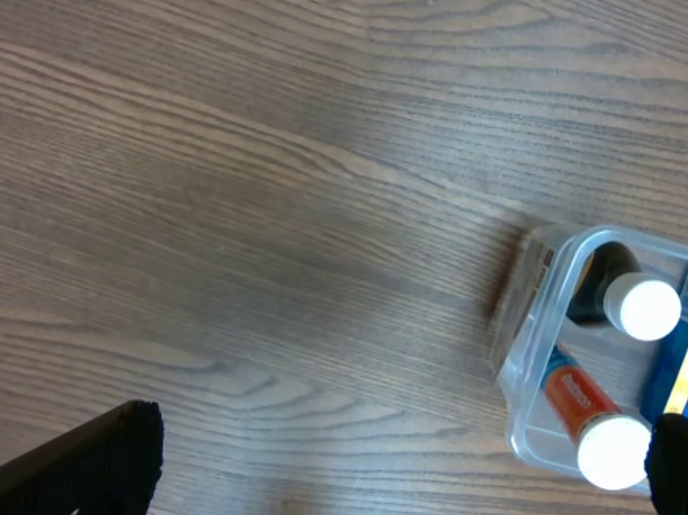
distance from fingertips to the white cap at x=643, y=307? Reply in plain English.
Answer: The white cap at x=643, y=307 is 18.2 centimeters away.
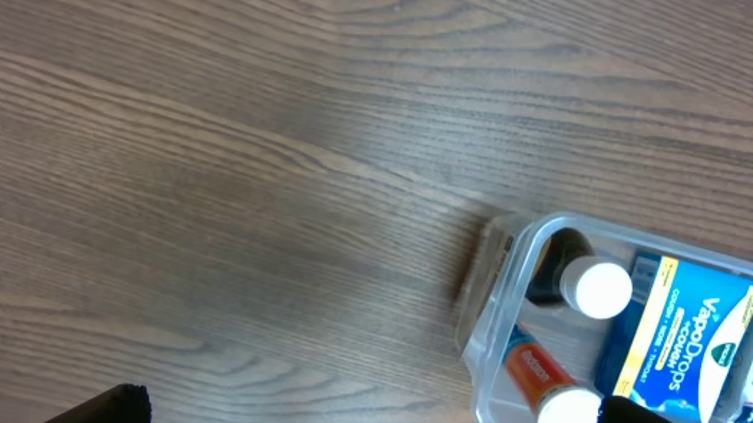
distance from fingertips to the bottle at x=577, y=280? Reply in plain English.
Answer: The bottle at x=577, y=280 is 17.7 centimeters away.
